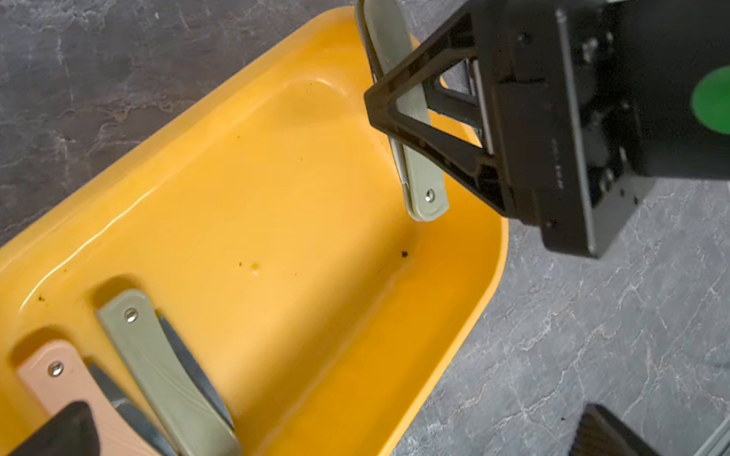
What depth does the camera see the point at 145,44 at (m)? 0.233 m
Estimate depth: the point at 302,433. Give it in m. 0.263 m
Estimate, in the real 3D scene, the distance from the pink knife at 119,452 to the point at 145,44. Give it in m. 0.179 m
Which is closer: the point at 712,260, the pink knife at 119,452? the pink knife at 119,452
